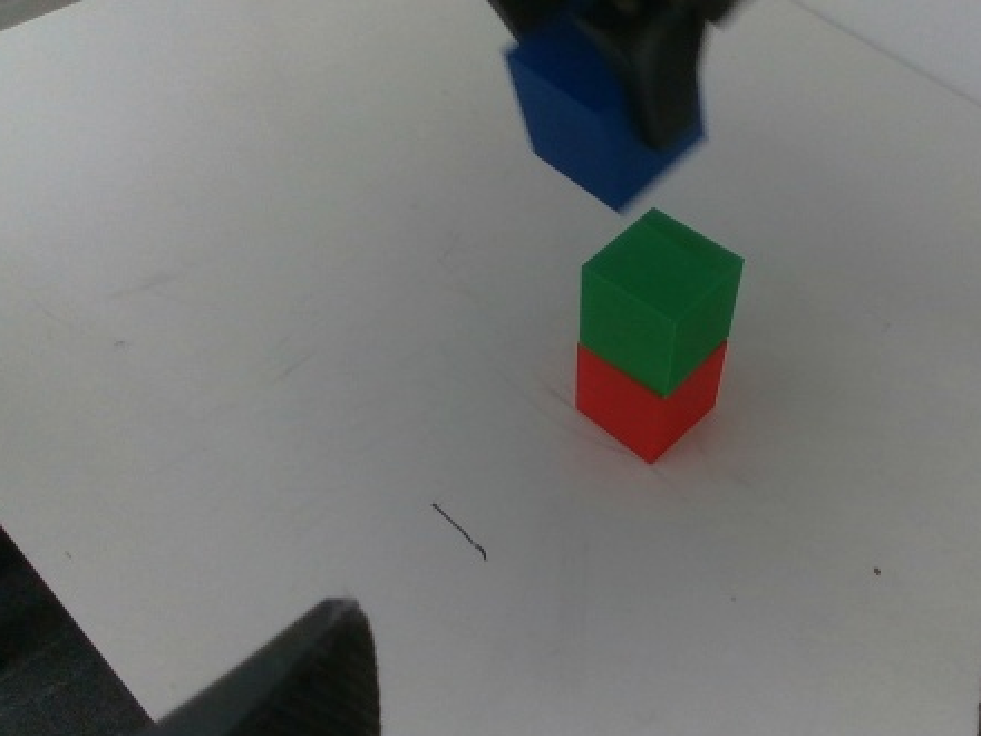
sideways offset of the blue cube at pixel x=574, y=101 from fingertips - left by 2.7 cm
